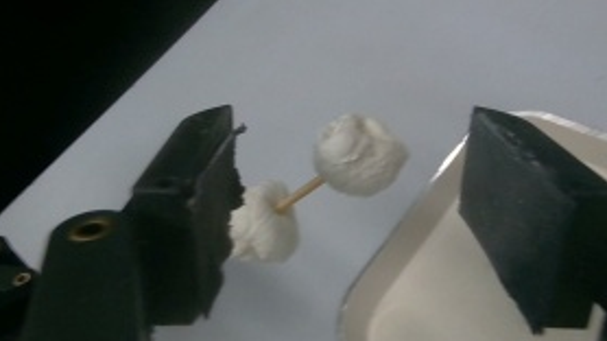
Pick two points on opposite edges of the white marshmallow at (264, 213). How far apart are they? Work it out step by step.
Actual size ~ 2.0 cm
Edge pixels: (264, 182), (264, 261)
Size in pixels = 261 - 182 = 79 px
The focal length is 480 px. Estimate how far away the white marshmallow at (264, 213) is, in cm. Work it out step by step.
Depth = focal length * actual size / size in pixels = 480 * 2.0 / 79 = 12.2 cm
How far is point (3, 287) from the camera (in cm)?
17.0
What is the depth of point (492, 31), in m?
0.299
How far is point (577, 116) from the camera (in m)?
0.241
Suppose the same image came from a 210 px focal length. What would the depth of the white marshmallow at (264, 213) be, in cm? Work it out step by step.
Depth = focal length * actual size / size in pixels = 210 * 2.0 / 79 = 5.3 cm
